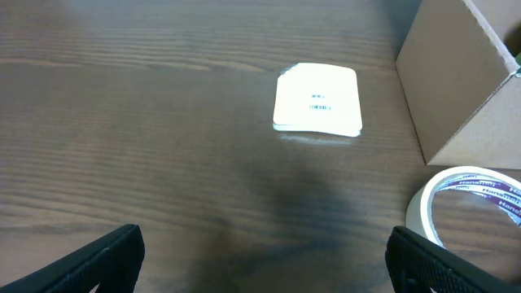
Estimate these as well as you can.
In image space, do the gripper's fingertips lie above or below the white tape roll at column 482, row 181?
The gripper's fingertips appear below the white tape roll at column 482, row 181 in the image.
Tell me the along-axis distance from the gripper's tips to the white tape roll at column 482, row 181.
About 9.1 centimetres along the axis.
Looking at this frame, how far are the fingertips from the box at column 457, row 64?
roughly 18.4 centimetres
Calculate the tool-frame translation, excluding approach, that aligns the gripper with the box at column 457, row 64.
The sideways and vertical offset from the gripper's axis to the box at column 457, row 64 is 13.5 centimetres to the right and 4.4 centimetres up.
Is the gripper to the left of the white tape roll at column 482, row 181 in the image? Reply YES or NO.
YES
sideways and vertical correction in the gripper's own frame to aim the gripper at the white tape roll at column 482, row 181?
It's 16.2 centimetres to the right and 3.5 centimetres down in the gripper's frame.
